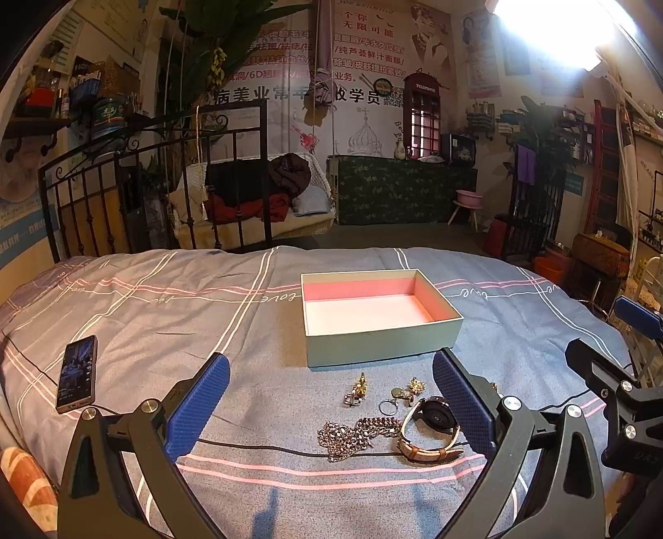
> What depth would a depth sensor at the camera report for the spot at (206, 225)?
(A) 0.7 m (B) 1.4 m
(B)
> distance from camera to the spot at (238, 146)?
(A) 2.3 m (B) 1.1 m
(A)
> Checking: how far is the spot at (427, 137) from my camera right now?
(A) 2.8 m (B) 1.4 m (C) 0.7 m (D) 0.4 m
(A)
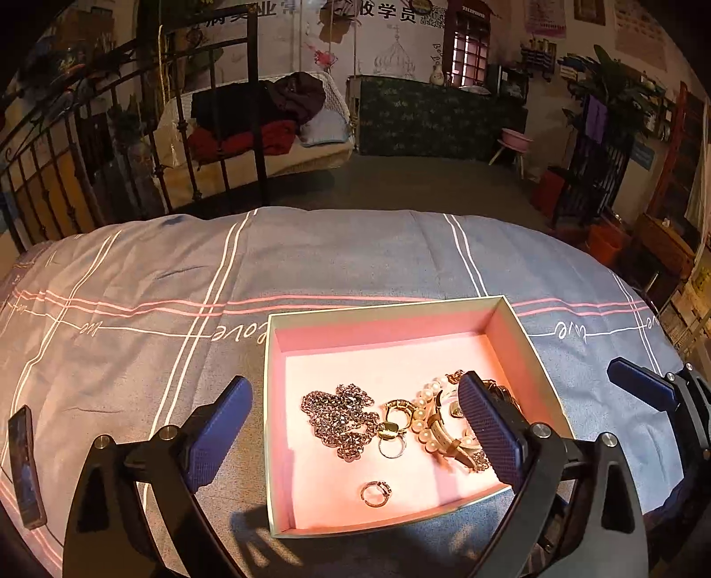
> What depth would a depth sensor at the camera report for the spot at (426, 186)?
(A) 4.4 m (B) 2.8 m (C) 1.8 m (D) 7.0 m
(C)
> Checking: how far is the spot at (362, 443) from my camera right now?
(A) 0.2 m (B) 0.4 m (C) 0.8 m (D) 0.1 m
(A)
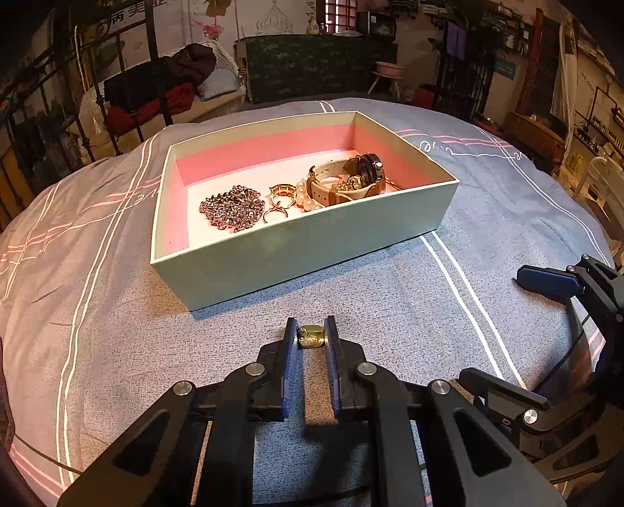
> What depth would a depth sensor at the camera report for the spot at (256, 101)?
(A) 2.9 m (B) 1.9 m
(B)
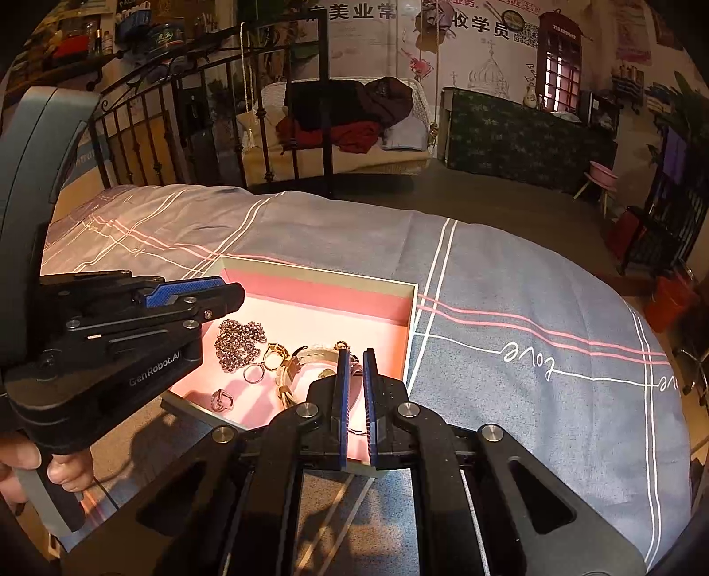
> What depth would a depth sensor at the camera report for the spot at (474, 422)?
(A) 0.1 m (B) 0.2 m
(B)
